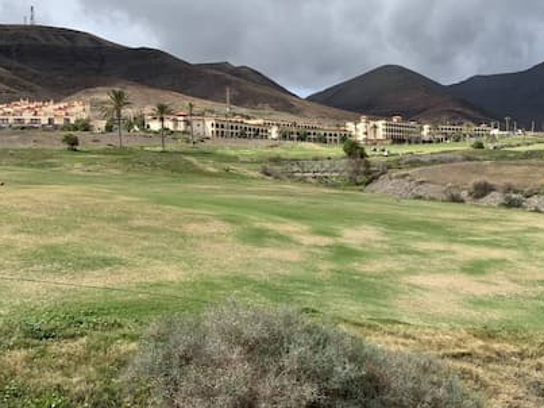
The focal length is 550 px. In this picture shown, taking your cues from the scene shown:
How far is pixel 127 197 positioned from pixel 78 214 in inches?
273

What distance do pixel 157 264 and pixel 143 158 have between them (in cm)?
6487

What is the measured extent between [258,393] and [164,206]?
64.9ft

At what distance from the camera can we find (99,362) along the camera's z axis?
26.5 feet

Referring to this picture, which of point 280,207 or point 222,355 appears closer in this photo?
point 222,355

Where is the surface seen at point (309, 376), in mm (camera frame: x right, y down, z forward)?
(444, 2016, 6481)

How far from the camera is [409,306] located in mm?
13749

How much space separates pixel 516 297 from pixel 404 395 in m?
10.2

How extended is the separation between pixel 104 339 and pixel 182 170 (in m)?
59.8

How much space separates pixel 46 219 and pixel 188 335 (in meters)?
12.7

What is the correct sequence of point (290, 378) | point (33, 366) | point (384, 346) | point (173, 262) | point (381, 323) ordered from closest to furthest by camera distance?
1. point (290, 378)
2. point (33, 366)
3. point (384, 346)
4. point (381, 323)
5. point (173, 262)

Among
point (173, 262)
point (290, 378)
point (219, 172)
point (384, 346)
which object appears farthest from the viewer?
point (219, 172)

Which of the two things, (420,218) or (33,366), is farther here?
(420,218)

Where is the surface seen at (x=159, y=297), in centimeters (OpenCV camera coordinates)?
(-235, 197, 1164)

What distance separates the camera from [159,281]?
13.0 m

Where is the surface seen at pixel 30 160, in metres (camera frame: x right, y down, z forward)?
(-30.93, -5.62, 70.77)

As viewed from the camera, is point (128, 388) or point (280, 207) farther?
point (280, 207)

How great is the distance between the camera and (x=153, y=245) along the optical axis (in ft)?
55.2

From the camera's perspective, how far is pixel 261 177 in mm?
70223

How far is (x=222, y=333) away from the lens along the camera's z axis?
23.8ft

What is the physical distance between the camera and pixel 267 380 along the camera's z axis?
6.28 m

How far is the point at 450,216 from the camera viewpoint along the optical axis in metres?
33.6

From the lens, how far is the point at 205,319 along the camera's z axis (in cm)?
802
